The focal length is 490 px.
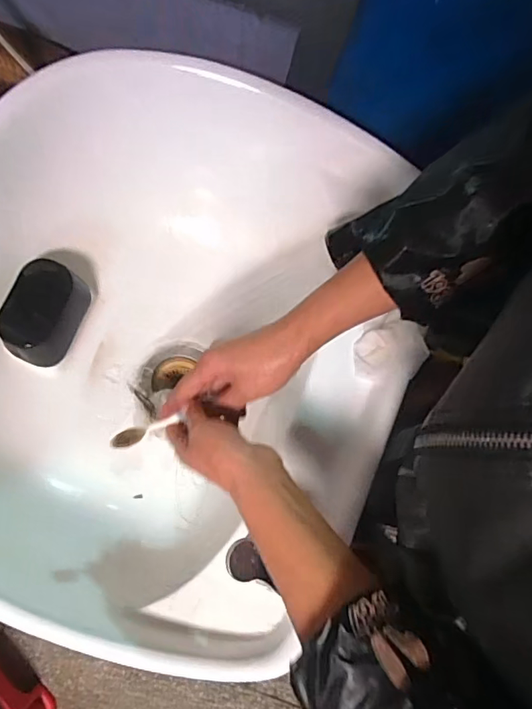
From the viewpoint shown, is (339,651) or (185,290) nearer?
(339,651)

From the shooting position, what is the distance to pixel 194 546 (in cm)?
52.1

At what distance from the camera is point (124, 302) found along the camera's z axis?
0.66 metres

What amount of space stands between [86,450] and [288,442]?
0.889 ft

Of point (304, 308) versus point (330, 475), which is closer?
point (304, 308)

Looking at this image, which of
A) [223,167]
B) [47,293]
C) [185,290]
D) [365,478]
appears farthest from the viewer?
[185,290]

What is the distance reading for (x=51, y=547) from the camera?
49.7 cm

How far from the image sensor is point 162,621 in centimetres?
44.7

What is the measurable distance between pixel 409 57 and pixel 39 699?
1.32 m

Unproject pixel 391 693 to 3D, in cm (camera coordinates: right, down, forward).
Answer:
(6.2, 17.7, 25.0)

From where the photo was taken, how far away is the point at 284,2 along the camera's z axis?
55.3 centimetres

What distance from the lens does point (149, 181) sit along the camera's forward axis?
1.963 feet

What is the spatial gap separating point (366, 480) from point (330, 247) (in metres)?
0.24

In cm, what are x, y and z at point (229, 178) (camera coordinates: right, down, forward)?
(-5.4, -20.1, 60.8)

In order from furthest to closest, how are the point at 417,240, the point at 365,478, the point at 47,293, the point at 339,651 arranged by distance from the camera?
the point at 47,293 > the point at 365,478 > the point at 417,240 > the point at 339,651

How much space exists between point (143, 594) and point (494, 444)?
379mm

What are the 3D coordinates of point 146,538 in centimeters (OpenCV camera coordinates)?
(-15.1, 22.9, 55.9)

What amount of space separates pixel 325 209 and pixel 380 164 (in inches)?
2.83

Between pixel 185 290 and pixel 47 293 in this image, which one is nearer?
pixel 47 293

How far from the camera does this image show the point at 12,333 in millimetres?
548

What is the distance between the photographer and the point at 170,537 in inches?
22.30

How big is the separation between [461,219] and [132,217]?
39.6 centimetres

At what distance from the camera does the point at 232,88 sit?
22.49 inches
